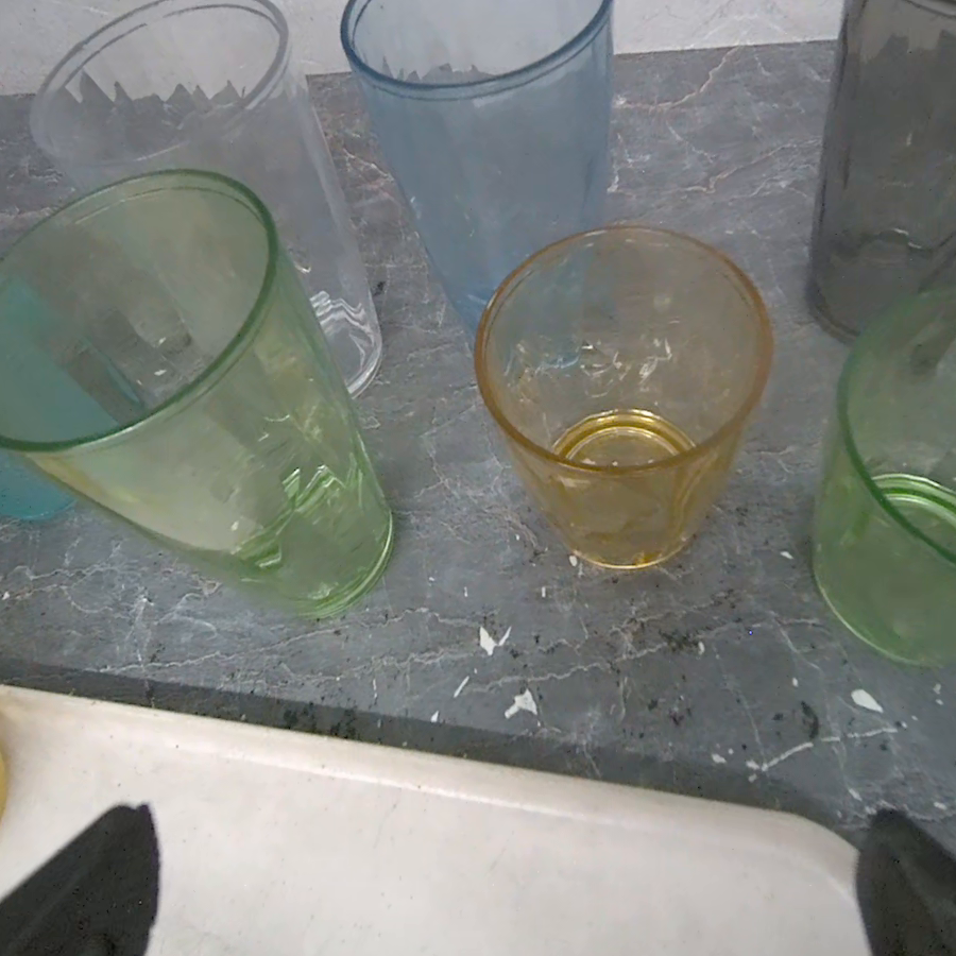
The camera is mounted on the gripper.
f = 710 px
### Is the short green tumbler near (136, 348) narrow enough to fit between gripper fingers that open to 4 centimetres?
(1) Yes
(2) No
2

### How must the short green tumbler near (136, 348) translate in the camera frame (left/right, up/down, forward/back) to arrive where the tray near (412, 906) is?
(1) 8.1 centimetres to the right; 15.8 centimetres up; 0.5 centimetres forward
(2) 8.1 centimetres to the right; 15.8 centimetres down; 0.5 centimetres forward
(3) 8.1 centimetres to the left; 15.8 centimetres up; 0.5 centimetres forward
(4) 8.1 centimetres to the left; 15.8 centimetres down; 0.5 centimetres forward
2

